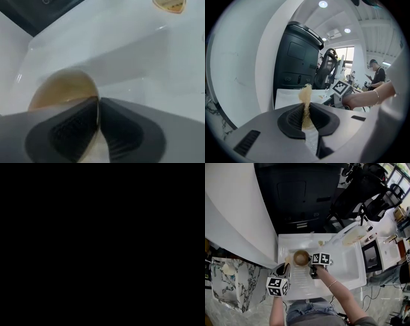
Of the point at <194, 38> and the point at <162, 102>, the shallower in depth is the point at <194, 38>.
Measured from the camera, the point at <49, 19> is 0.309 m away.
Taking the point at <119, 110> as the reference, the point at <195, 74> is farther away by 0.037 m.
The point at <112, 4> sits 0.139 m from the camera.
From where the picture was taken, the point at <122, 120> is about 0.092 m away.
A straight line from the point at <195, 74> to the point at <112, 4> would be 0.158 m long.
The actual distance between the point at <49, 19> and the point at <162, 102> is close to 0.380 m.
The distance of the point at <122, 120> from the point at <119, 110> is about 0.008 m.
